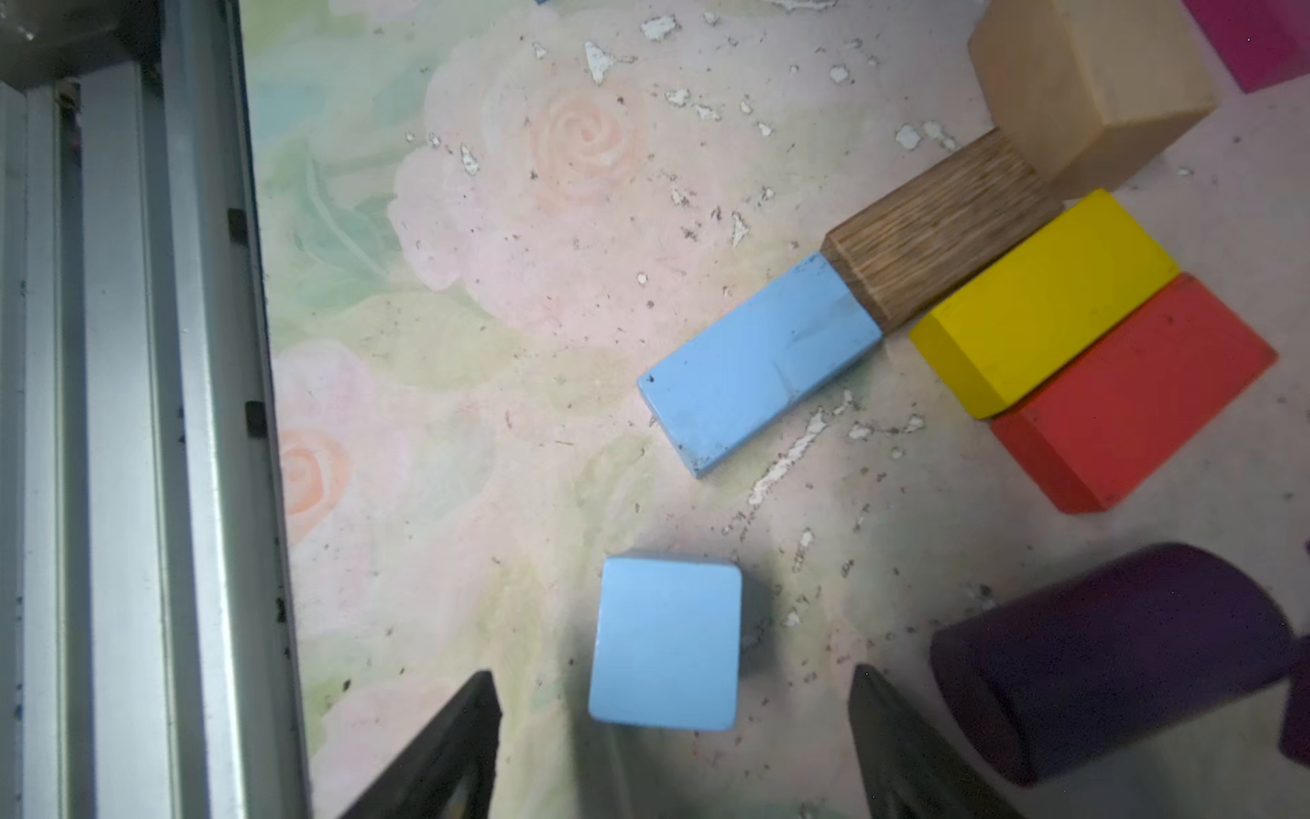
<question>Which horizontal direction in the frame leads the blue brick @ (798, 334) to the yellow rectangular brick @ (1048, 299)?</question>
<answer>right</answer>
<question>right or left: where does the blue cube @ (671, 601) have to go to get to the purple wooden cylinder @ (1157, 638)?</question>
<answer>right</answer>
<question>Would a finger opening of 4 cm be wide enough for the blue brick @ (798, 334)?</question>
<answer>Yes.</answer>
<question>Quick one: the blue cube @ (671, 601) narrower than 6 cm?</question>
<answer>Yes.</answer>
<question>Assuming the purple wooden cylinder stays put, should the yellow rectangular brick @ (1048, 299) be carried down or up in the picture to reach it?</question>
<answer>down</answer>
<question>On screen, must the yellow rectangular brick @ (1048, 299) move down or up to reach the blue cube @ (671, 601)?</question>
<answer>down</answer>
